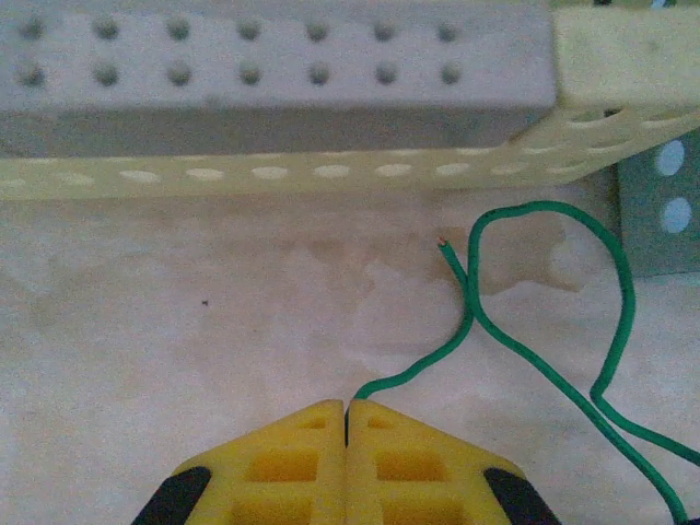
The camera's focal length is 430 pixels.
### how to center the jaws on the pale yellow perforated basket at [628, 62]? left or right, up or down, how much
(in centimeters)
right 2.8; up 7.2

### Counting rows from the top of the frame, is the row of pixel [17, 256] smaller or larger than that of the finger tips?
smaller

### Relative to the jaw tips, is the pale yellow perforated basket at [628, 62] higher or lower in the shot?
higher

